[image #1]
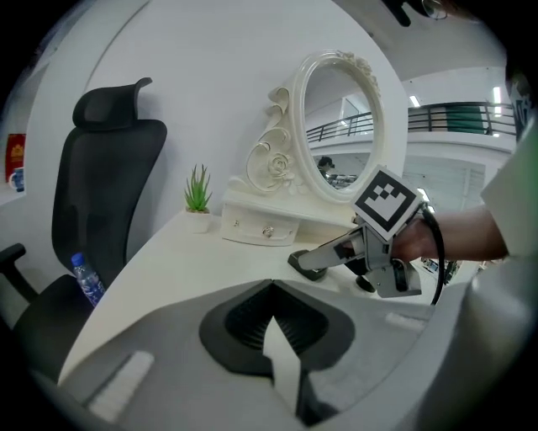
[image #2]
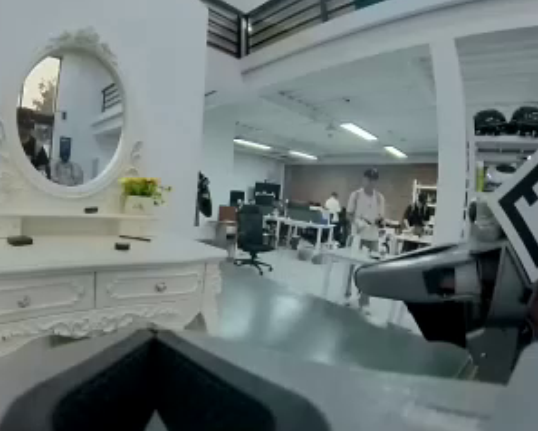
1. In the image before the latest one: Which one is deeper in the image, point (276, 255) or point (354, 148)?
It's point (354, 148).
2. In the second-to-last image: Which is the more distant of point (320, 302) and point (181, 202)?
Point (181, 202) is the more distant one.
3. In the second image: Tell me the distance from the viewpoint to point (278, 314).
2.739 m from the camera.
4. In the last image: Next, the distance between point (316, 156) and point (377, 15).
Estimated: 3.748 m.
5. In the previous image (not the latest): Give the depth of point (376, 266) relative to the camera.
Maybe 0.119 m.
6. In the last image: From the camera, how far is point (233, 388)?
That's 0.071 m.
